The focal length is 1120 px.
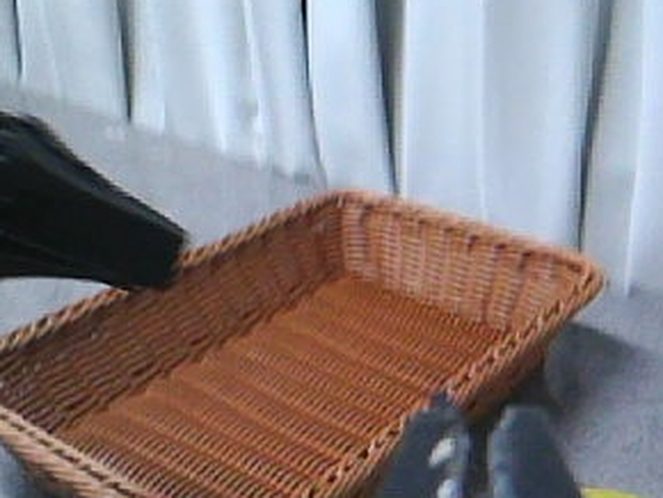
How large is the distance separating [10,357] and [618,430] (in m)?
0.353

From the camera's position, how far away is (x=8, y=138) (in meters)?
0.385

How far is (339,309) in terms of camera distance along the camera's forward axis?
2.619ft

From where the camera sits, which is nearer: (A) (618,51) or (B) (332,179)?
(A) (618,51)

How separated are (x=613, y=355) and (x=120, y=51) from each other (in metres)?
0.658

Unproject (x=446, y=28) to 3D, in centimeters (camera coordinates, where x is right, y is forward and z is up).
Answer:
(8.8, 84.9, 17.0)

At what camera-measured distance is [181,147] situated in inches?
44.82

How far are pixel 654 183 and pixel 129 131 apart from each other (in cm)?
61.4

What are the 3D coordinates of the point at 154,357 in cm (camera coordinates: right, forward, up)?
(-10.9, 72.2, -6.7)

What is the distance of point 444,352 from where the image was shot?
736mm

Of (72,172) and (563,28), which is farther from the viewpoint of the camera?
(563,28)

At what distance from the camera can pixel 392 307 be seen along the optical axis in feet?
2.605

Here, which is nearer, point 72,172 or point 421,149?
point 72,172

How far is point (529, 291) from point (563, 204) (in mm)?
133

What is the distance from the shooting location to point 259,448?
25.75 inches

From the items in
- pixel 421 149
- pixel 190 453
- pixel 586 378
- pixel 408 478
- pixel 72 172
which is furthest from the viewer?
pixel 421 149

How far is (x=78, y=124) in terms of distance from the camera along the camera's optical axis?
1204 mm

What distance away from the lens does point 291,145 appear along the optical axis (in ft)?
3.317

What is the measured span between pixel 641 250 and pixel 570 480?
28.80 inches

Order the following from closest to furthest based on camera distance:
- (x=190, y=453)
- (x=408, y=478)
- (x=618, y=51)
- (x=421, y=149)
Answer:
(x=408, y=478) < (x=190, y=453) < (x=618, y=51) < (x=421, y=149)

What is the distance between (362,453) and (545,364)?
0.223 m

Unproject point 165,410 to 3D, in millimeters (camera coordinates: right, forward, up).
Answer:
(-97, 694, -96)

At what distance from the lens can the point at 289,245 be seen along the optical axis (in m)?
0.804
